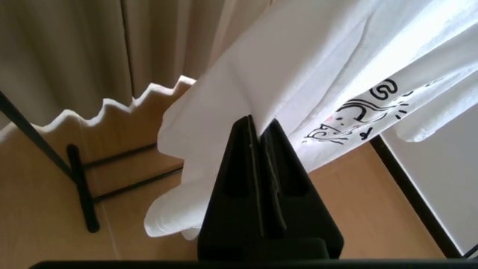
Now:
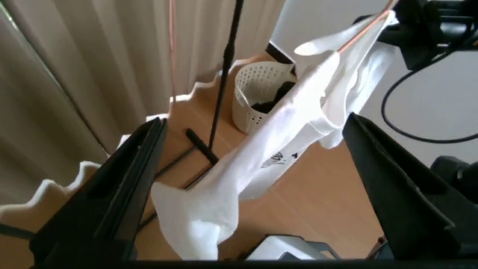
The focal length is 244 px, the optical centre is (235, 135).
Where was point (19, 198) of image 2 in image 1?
[39, 113]
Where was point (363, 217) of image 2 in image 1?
[370, 257]
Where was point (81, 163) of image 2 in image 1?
[108, 102]
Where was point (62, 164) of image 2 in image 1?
[90, 95]
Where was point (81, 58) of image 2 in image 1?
out of view
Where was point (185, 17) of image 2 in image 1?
out of view
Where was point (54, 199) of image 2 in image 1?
[70, 127]
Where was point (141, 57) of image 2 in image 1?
[207, 12]
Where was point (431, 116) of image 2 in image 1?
out of view
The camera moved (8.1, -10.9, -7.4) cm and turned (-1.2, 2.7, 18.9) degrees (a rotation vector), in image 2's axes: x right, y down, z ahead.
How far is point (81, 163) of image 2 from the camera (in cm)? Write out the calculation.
Same point in image 1: (108, 102)
Lens distortion: small
Corrected for the turn = (108, 102) rotated by (1.2, -2.7, -18.9) degrees = (88, 142)
Shift in y = 142 - 163 = -21 px
Pixels from centre = 142 - 135 = 7 px
Depth = (focal length × move down - pixels from centre × move ahead) / shift = (244 × (-10.9) - 7 × (-7.4)) / (-21) = (-2659.6 - (-51.8)) / (-21) = -2607.8 / (-21) = 124.2 cm
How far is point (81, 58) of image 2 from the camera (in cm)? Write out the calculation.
Same point in image 1: out of view, so can't triangulate
Depth ≈ 83.5 cm
